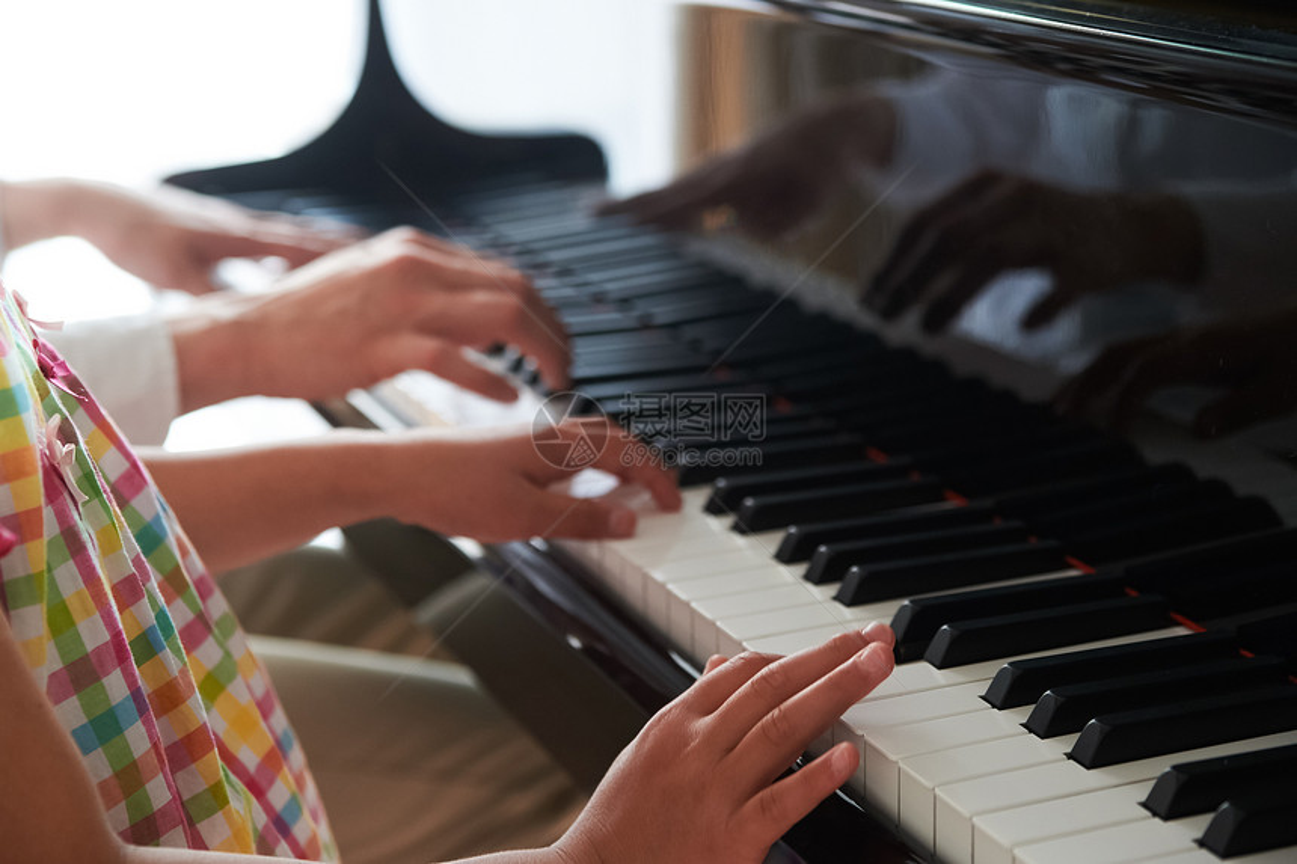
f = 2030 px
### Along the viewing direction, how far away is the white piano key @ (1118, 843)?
approx. 56 centimeters

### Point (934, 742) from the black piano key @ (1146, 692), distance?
approx. 7 centimeters

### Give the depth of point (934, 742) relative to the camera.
approx. 61 centimeters

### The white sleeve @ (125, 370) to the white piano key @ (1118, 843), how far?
approx. 52 centimeters

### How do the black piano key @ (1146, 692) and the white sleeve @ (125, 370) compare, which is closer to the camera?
the black piano key

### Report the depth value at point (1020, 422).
approx. 73 centimeters

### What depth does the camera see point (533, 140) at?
approx. 111 centimeters

